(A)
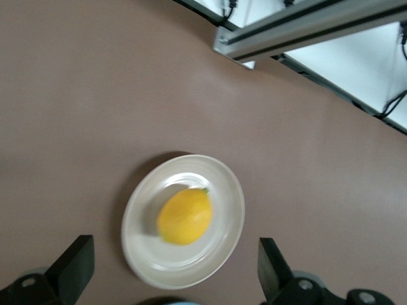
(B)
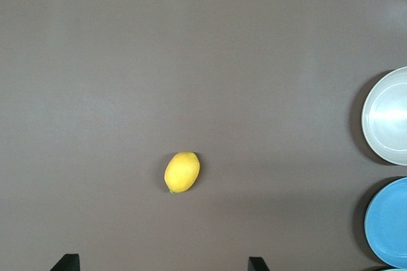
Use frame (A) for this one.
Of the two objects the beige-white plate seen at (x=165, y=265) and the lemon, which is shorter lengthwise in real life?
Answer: the lemon
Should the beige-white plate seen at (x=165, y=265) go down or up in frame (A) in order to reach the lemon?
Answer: up
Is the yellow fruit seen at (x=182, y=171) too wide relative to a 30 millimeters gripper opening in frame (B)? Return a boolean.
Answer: true
